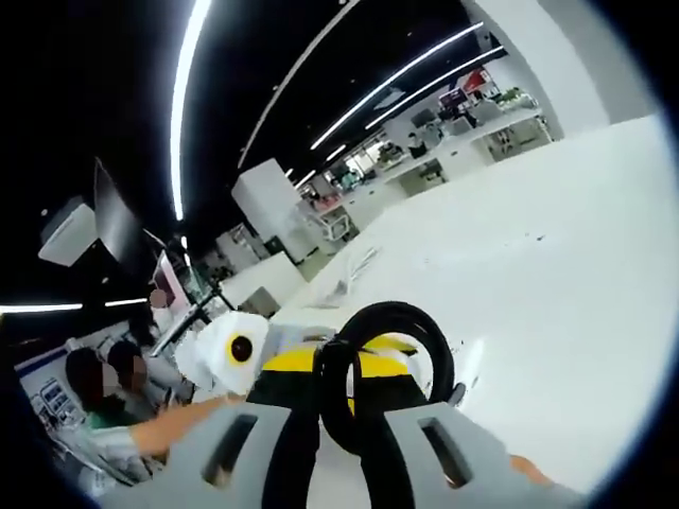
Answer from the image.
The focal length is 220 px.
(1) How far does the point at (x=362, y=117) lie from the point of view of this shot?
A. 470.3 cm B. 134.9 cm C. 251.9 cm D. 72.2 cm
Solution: A. 470.3 cm
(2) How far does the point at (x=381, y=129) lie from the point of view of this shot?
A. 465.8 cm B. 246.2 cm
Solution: A. 465.8 cm
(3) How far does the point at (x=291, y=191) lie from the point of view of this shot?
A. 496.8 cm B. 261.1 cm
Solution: A. 496.8 cm
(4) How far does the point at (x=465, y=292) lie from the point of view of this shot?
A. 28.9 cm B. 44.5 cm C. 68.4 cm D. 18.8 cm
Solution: A. 28.9 cm
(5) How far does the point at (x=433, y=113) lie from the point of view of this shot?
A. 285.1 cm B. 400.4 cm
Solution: B. 400.4 cm
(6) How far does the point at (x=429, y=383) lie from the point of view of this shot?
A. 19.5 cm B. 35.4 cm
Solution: A. 19.5 cm
